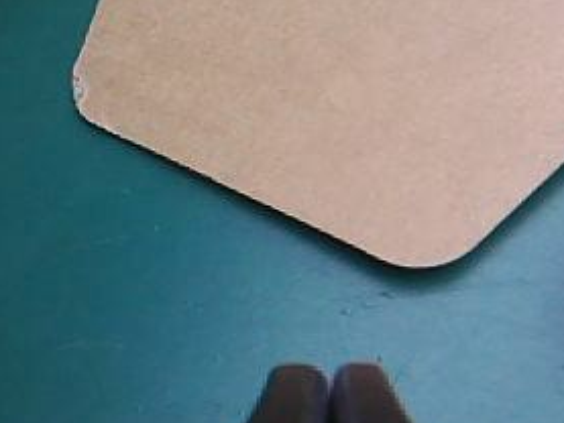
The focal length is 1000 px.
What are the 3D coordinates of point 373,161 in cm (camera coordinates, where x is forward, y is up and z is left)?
(26.8, 1.3, -2.5)

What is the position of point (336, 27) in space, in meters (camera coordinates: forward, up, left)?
(0.288, 0.053, -0.016)

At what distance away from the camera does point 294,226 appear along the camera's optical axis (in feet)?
0.866

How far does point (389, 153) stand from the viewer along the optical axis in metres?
0.269

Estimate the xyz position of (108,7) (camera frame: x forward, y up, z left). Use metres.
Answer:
(0.296, 0.060, 0.051)

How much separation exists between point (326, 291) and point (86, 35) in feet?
0.350

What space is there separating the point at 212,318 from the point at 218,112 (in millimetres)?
59

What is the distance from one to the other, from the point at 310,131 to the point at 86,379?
8.7cm

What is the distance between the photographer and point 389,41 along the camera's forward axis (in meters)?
0.284

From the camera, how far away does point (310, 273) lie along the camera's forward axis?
258 millimetres

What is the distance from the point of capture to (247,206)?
26.8 centimetres

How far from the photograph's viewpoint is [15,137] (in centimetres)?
28.2

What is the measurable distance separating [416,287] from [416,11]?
8.5 centimetres

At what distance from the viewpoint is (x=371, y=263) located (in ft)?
0.847

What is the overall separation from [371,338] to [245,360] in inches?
1.24

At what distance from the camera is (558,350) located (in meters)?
0.245

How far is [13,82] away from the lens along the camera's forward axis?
0.289 meters

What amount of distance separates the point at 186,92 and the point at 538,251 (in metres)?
0.105
